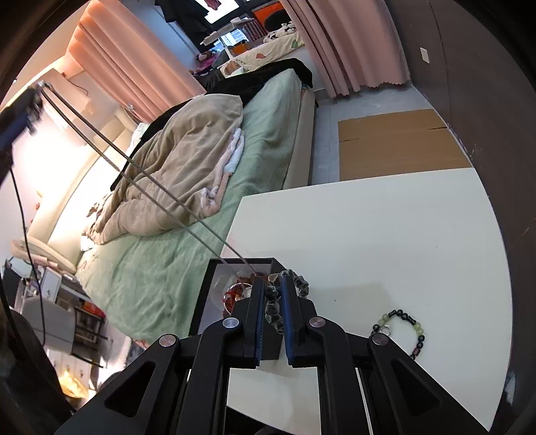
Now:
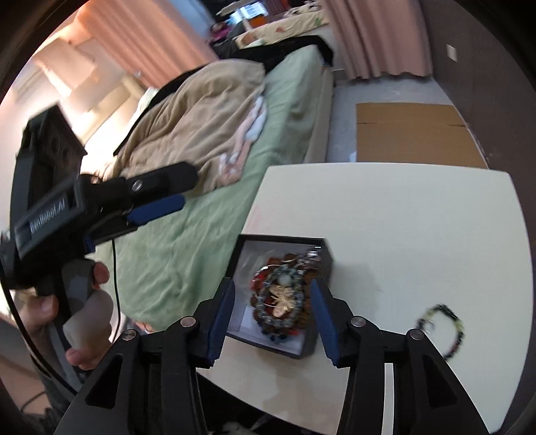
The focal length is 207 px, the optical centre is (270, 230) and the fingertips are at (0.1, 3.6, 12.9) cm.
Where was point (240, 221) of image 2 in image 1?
[219, 247]
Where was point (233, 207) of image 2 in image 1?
[214, 235]
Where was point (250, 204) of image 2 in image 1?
[227, 232]
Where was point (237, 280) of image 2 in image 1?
[212, 298]
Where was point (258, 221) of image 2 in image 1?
[232, 247]
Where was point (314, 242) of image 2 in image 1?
[269, 262]
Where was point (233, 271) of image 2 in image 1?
[208, 290]
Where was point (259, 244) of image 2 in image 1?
[228, 266]
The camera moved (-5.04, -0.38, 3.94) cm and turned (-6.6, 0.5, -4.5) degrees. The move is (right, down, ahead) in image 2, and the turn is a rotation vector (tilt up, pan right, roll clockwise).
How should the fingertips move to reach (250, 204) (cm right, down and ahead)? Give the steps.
In image 1: (227, 232)
Lens distortion: small
With the camera's turn undone = (227, 232) rotated by (6.6, -0.5, 4.5) degrees = (226, 205)
Parallax in x = 226 - 250 = -24 px
Pixels from centre = 226 - 270 = -44 px
Depth = (focal length · move right - pixels from centre · move ahead) / parallax = (207 · (-5.04) - (-44) · 3.94) / (-24) = (-1043.28 - (-173.36)) / (-24) = -869.92 / (-24) = 36.2 cm
Right of the camera = (x - centre x) · depth / focal length = (250 - 270) · 36.2 / 207 = -3.5 cm
Down from the camera = (y - centre y) · depth / focal length = (204 - 230) · 36.2 / 207 = -4.5 cm
Offset = (right, down, depth) - fingertips = (-3.5, -4.5, 36.2) - (0.1, 3.6, 12.9) = (-3.6, -8.1, 23.3) cm
Is that point where the fingertips would close? no
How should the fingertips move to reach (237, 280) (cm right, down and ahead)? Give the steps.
In image 1: (212, 298)
Lens distortion: too large to triangulate
Estimated depth ≈ 23.2 cm
Right of the camera ≈ -3.8 cm
Down from the camera ≈ 5.9 cm
Offset = (right, down, depth) - fingertips = (-3.8, 5.9, 23.2) - (0.1, 3.6, 12.9) = (-3.9, 2.3, 10.3) cm
Is that point where the fingertips would close? no
